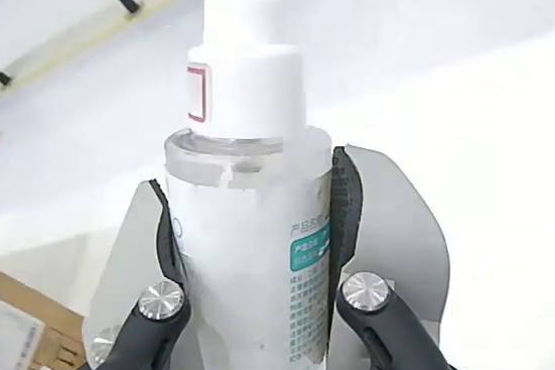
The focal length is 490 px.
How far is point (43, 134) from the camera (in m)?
2.785
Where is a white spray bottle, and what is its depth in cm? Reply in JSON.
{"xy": [248, 182], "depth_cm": 9.3}
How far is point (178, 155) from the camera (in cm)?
9.7
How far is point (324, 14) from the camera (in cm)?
203.0
